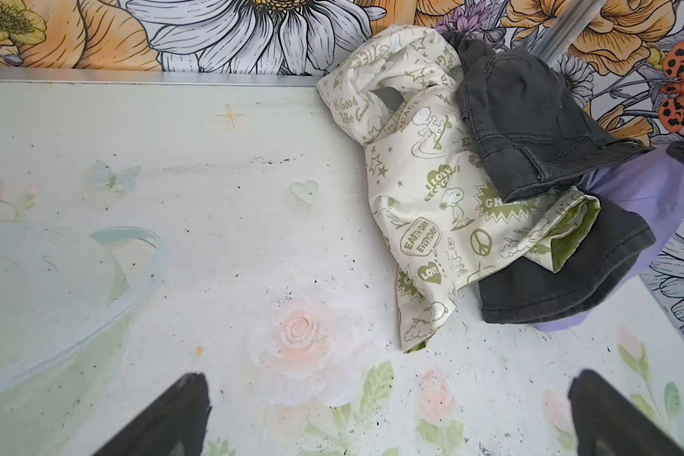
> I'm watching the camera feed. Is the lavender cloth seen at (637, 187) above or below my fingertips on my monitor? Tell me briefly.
The lavender cloth seen at (637, 187) appears above the fingertips in the image.
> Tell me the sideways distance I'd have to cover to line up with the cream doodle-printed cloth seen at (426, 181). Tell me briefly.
Something like 1.8 inches right.
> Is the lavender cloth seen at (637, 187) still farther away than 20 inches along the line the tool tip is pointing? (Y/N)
N
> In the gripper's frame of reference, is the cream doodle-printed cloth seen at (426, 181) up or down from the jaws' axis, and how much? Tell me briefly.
It's 4.5 inches down in the gripper's frame.
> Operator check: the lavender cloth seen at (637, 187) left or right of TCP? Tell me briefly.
Right for the lavender cloth seen at (637, 187).
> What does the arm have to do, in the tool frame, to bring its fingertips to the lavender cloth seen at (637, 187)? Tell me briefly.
You'd move 9.8 inches right, 3.4 inches down and 10.6 inches forward.
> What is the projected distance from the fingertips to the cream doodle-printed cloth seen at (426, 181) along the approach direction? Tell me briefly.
It's 13.2 inches.
